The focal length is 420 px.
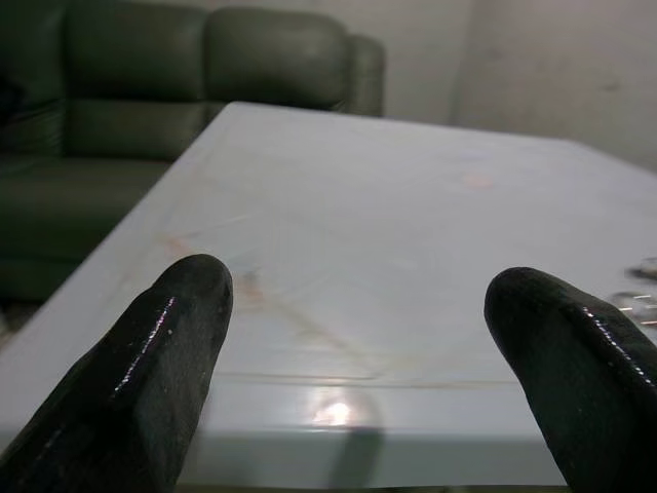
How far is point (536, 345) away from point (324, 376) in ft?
0.54

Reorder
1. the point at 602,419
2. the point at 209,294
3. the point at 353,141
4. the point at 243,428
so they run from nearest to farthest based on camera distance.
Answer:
the point at 602,419
the point at 209,294
the point at 243,428
the point at 353,141

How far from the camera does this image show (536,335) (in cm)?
8.2

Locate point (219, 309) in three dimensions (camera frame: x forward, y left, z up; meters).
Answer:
(0.093, 0.025, -0.014)

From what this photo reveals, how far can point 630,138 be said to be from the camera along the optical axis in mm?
882

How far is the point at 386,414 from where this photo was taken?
21.5 centimetres

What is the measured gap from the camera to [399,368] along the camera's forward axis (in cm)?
24.3

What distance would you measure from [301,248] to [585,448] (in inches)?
11.58

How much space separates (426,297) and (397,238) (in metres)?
0.09

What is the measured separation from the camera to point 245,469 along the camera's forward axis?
0.21 meters

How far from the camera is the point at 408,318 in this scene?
0.28m

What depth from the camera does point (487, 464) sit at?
8.60 inches

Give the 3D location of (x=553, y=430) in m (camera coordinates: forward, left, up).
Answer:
(0.077, -0.042, -0.035)

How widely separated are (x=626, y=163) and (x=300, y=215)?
0.74 m

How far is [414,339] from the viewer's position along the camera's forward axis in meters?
0.27

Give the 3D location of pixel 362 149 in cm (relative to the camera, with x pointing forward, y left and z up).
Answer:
(78.2, -5.9, 18.2)

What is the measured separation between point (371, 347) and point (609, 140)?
952 millimetres

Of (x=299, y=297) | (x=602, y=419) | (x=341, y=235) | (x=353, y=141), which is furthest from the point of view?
(x=353, y=141)

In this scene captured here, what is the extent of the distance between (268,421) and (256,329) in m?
0.07

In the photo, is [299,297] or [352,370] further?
[299,297]

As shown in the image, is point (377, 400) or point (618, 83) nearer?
point (377, 400)

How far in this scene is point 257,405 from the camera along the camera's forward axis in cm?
21.2

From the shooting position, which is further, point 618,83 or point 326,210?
point 618,83
